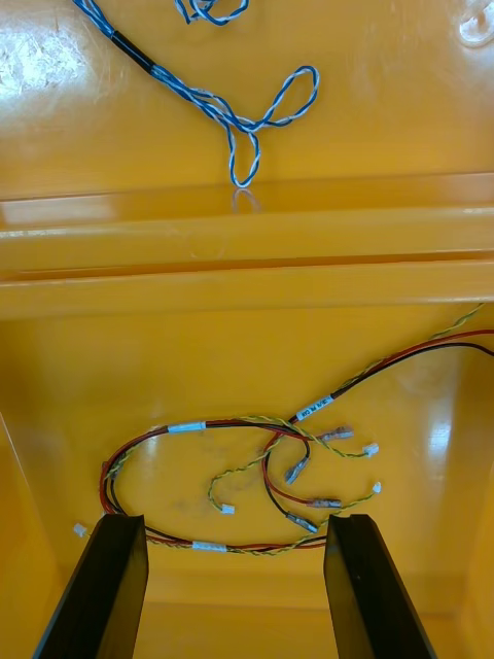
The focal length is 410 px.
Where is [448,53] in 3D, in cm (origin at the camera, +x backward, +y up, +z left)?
(-15.9, 11.0, -8.3)

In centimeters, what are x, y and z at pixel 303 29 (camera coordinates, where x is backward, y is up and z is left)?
(-15.9, 11.9, -2.6)

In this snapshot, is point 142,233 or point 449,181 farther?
point 449,181

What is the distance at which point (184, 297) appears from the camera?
0.143 meters

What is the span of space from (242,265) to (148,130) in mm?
88

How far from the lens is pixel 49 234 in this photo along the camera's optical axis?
0.453 feet

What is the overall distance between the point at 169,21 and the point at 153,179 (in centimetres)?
6.1

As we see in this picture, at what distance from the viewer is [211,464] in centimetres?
25.6

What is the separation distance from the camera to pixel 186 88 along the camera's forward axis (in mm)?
167

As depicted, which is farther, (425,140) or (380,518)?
(380,518)

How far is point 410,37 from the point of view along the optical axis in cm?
15.8

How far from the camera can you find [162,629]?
311 millimetres

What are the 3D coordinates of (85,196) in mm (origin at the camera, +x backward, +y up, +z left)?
(-193, 63, 73)

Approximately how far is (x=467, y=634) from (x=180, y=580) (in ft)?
0.680

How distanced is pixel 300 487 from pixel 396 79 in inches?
8.86

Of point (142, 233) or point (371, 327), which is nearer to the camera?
point (142, 233)

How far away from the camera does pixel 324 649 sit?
29.3 centimetres

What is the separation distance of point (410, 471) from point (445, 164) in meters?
0.175

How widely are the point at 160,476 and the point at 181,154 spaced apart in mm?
193

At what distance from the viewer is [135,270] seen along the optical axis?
5.57 inches

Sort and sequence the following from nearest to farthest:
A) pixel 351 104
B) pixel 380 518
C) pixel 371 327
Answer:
pixel 351 104, pixel 371 327, pixel 380 518

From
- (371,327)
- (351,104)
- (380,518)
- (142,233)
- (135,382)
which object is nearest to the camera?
(142,233)

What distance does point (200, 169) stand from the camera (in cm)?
18.4
